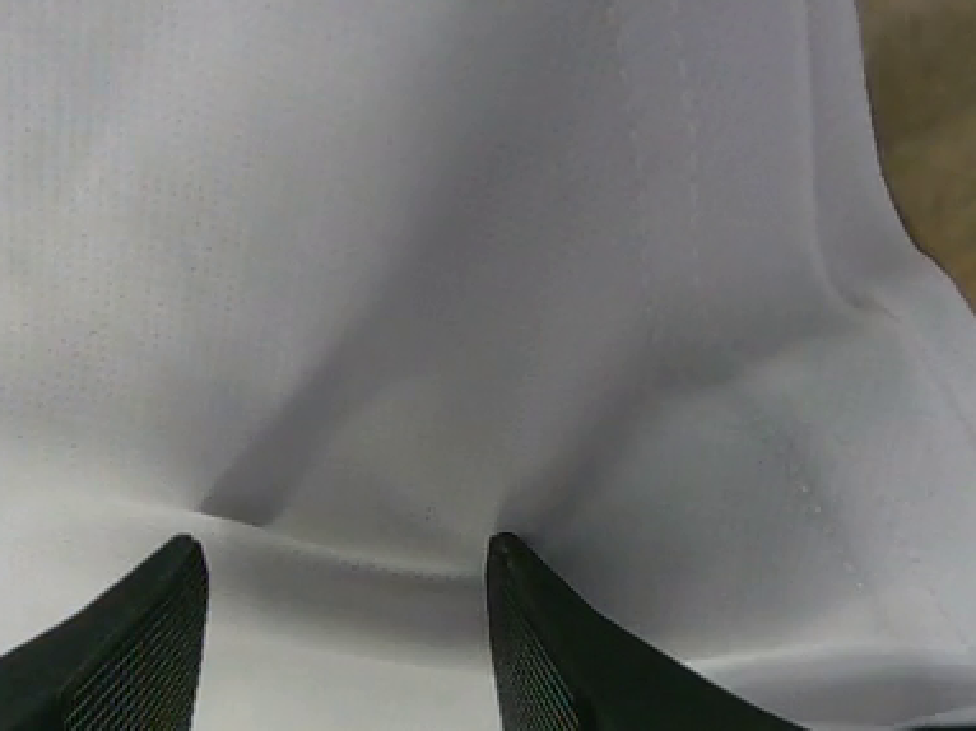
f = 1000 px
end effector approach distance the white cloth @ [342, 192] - 0.018 meters
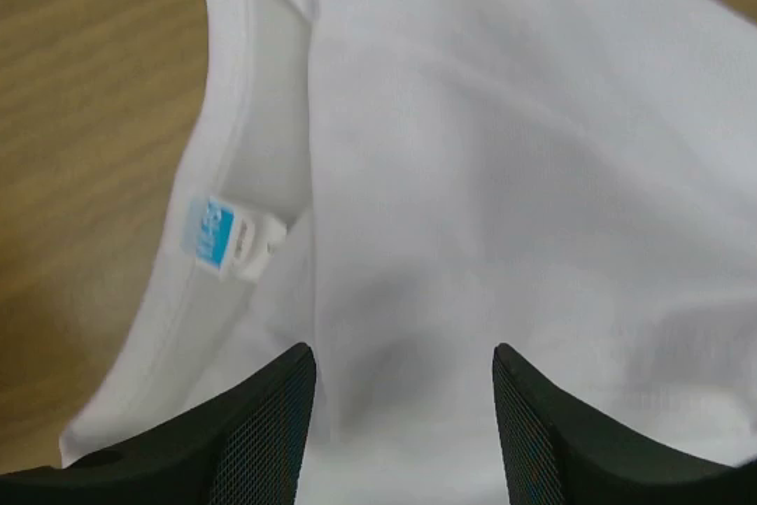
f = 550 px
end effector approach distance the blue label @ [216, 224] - 0.051 meters
